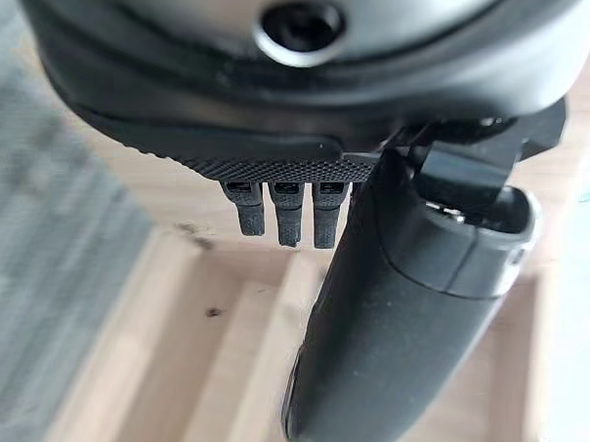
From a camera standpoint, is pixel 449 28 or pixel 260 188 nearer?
pixel 449 28

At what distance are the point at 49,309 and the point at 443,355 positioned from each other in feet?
2.515

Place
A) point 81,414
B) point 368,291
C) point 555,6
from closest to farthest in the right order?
1. point 555,6
2. point 368,291
3. point 81,414

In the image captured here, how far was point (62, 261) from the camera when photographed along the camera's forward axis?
2.056ft

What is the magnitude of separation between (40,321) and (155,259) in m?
0.228

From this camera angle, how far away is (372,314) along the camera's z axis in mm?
61

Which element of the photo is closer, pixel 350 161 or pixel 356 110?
pixel 356 110

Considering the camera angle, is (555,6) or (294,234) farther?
(294,234)

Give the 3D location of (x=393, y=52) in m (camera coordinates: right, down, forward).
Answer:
(0.015, -0.026, 0.046)

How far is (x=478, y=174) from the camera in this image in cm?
5.4

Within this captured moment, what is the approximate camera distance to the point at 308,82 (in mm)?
51

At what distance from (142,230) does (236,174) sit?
0.747 metres

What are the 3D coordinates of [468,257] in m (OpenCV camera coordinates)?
(0.031, 0.006, 0.051)

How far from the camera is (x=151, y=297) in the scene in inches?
28.15

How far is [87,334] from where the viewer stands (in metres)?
0.673

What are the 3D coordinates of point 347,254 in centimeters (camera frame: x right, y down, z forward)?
(1.2, 0.7, 6.5)

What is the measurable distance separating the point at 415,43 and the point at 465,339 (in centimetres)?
5.5

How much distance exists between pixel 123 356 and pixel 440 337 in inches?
30.67

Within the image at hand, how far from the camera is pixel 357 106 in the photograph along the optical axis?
0.052 metres

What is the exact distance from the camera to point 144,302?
0.699m

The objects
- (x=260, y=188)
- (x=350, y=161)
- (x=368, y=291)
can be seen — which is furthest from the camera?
(x=260, y=188)

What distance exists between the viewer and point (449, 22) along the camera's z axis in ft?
0.138

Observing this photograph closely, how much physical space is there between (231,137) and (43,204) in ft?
2.303
